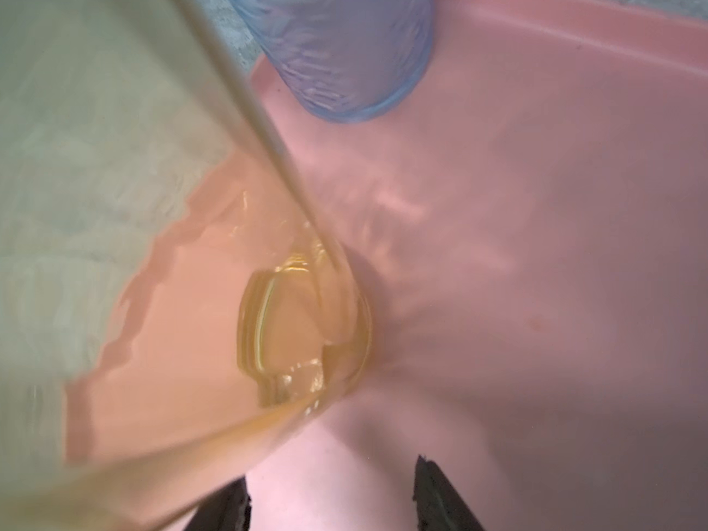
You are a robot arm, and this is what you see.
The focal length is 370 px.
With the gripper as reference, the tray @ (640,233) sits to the right.
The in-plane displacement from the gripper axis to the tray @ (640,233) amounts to 11 centimetres to the right and 4 centimetres up.
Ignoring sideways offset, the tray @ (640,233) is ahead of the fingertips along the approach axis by 6 centimetres.
